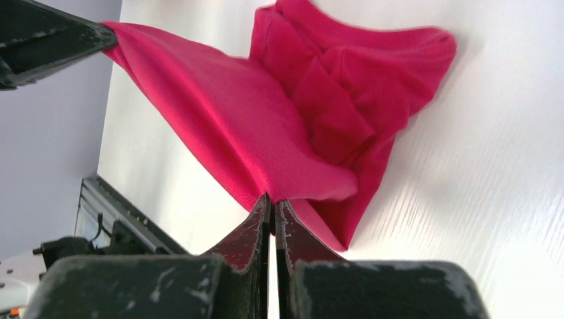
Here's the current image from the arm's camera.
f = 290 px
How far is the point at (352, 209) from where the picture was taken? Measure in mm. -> Approximately 285 mm
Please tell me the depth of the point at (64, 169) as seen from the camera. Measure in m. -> Approximately 0.685 m
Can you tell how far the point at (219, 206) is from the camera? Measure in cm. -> Approximately 41.3 cm
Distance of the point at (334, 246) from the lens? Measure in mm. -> Approximately 277 mm
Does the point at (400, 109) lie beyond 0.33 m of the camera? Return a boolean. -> False
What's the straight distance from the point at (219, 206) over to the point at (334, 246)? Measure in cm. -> Approximately 19.6 cm
